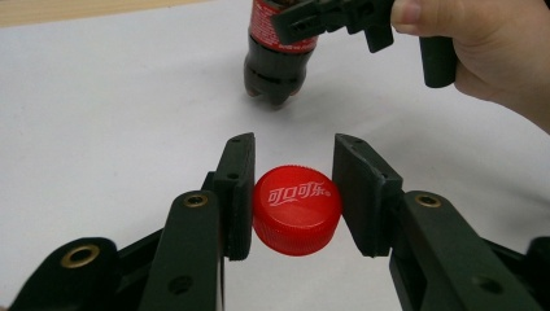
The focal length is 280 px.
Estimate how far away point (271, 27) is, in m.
0.22
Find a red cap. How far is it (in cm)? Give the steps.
Pixel: (296, 209)
Opposite edges: (297, 165), (297, 255)
Apparent size = 255 - 165 = 90 px
Actual size ≈ 3.1 cm
Depth = focal length * actual size / apparent size = 280 * 3.1 / 90 = 9.6 cm
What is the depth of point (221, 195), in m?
0.08
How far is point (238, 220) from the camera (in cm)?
8.1
